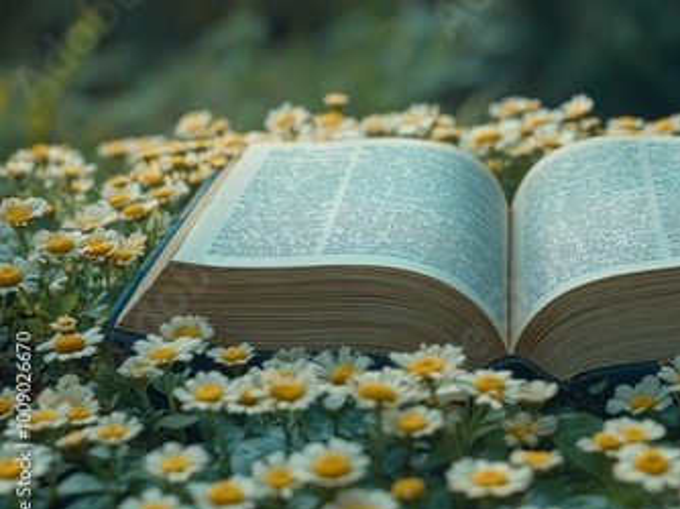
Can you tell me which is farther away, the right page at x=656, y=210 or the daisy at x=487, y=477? right page
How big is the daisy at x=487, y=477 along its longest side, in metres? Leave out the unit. 0.029
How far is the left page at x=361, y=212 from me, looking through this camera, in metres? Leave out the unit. 0.921
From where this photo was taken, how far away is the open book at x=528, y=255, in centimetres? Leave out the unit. 93.7
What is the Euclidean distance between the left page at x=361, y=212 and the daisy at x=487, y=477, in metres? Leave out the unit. 0.188
